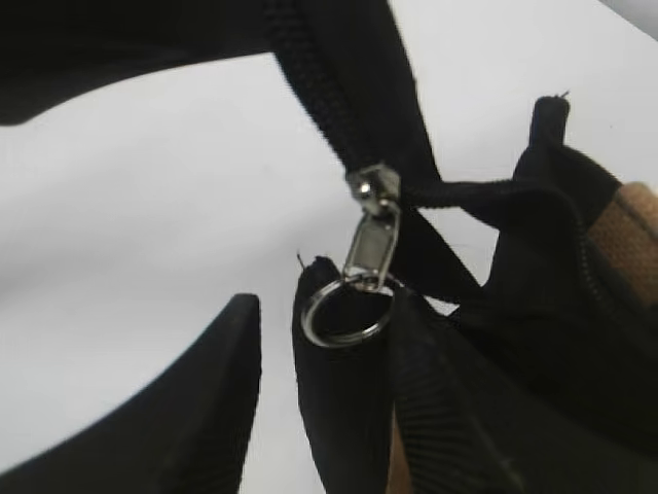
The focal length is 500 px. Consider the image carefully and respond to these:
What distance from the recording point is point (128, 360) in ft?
1.123

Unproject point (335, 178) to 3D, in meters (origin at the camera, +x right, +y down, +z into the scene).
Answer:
(0.003, -0.038, 0.387)

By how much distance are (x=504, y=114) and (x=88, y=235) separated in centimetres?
34.4

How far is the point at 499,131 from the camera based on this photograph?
388mm

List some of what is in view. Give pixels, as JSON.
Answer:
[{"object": "split ring", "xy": [344, 311]}]

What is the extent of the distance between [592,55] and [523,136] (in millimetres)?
108

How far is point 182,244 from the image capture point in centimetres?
38.5

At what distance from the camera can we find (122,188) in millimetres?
430

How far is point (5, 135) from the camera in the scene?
0.508 meters

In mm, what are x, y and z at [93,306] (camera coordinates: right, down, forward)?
(-174, 57, 372)

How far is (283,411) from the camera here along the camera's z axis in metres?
0.303

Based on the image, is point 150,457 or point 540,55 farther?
point 540,55

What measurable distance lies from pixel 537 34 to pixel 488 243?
8.46 inches

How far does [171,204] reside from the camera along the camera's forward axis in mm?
409

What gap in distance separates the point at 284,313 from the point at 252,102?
209 millimetres

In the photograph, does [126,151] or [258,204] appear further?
[126,151]

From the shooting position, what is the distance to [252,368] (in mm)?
108
